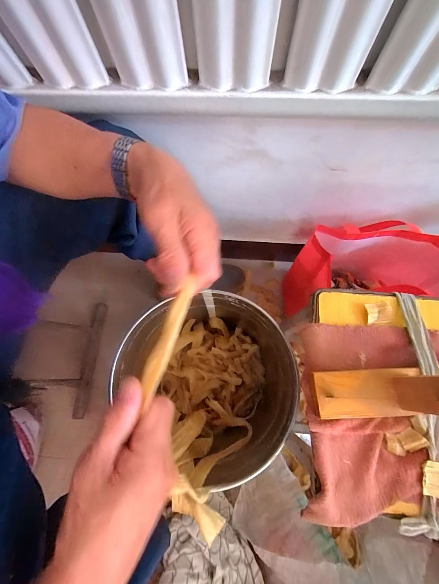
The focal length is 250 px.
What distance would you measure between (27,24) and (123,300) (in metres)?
0.64

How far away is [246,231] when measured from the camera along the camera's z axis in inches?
25.36

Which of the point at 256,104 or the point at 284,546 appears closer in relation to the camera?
the point at 256,104

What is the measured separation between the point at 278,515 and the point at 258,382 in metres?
0.26

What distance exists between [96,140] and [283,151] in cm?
29.1

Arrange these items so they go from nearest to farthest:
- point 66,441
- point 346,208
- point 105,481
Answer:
point 105,481, point 346,208, point 66,441

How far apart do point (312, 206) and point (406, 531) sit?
0.52m

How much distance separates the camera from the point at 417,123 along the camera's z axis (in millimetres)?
329

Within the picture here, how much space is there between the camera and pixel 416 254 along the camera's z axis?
0.54 m

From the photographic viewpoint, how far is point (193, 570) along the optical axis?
449 millimetres

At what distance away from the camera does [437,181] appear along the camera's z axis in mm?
442

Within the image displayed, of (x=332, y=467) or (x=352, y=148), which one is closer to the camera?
(x=332, y=467)

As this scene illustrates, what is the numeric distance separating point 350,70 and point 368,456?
0.43 metres

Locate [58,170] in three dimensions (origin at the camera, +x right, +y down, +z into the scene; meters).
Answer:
(-0.176, -0.133, 0.268)

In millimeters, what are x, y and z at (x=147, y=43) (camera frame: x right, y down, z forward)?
(-76, -263, 258)

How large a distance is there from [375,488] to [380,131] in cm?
44.0

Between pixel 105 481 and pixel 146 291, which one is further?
pixel 146 291

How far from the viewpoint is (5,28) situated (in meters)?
0.26

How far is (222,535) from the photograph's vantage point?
1.622 ft

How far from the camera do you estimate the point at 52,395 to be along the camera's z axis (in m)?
0.68

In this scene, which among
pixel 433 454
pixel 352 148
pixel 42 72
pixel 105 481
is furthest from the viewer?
pixel 352 148

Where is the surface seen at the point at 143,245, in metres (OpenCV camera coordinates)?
(-0.134, -0.082, 0.435)

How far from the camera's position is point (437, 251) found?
20.14 inches
